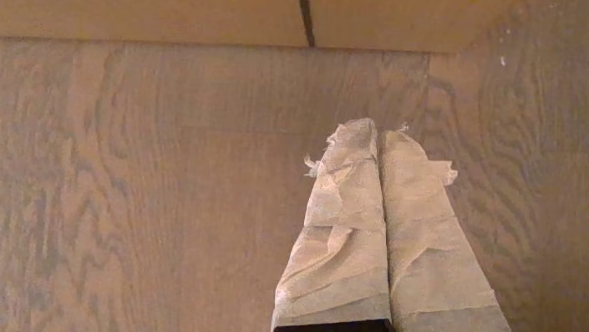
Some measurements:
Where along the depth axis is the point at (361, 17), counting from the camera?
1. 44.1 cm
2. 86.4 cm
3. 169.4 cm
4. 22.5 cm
1
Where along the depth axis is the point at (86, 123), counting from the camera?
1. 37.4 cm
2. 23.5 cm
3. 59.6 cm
3
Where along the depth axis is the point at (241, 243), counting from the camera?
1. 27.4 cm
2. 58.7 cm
2
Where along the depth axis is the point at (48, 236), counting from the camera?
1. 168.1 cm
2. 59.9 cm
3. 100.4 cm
2
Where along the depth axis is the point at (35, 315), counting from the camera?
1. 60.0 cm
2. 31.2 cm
1
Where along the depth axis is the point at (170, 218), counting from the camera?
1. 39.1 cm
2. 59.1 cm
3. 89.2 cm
2
